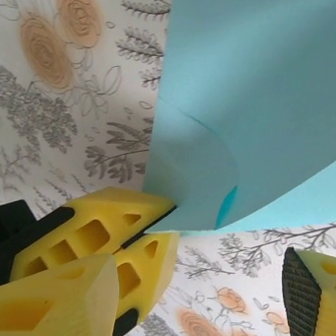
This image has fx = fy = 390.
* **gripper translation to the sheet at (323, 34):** 34 mm to the right, 48 mm up and 38 mm forward
